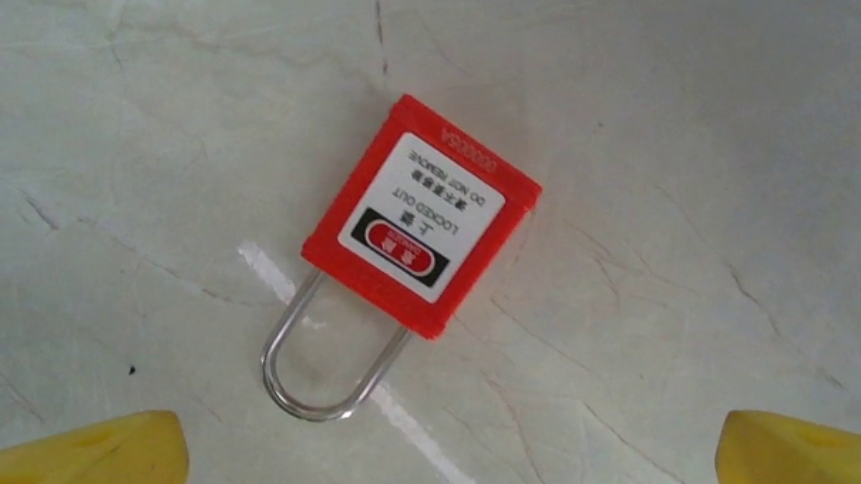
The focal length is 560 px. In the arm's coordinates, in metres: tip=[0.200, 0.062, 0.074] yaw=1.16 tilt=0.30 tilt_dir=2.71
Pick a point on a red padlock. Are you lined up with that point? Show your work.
Red padlock: at (420, 215)
Going straight down, the gripper lands at: (449, 326)
Error right in the picture ≈ -0.007 m
Error up in the picture ≈ 0.033 m
Picture right, in the arm's axes = (cos(yaw), sin(yaw)) = (cos(1.16), sin(1.16)) = (0.399, 0.917)
Picture up, in the arm's axes = (-sin(yaw), cos(yaw)) = (-0.917, 0.399)
Move = error right · picture right + error up · picture up = -0.007 · (0.399, 0.917) + 0.033 · (-0.917, 0.399) = (-0.033, 0.007) m
Goal = tip + move = (0.200, 0.062) + (-0.033, 0.007) = (0.167, 0.069) m
Length of the move = √((-0.033)² + 0.007²) = 0.034 m
Lined up (within 0.02 m)? 0.034 ≥ 0.02, so no
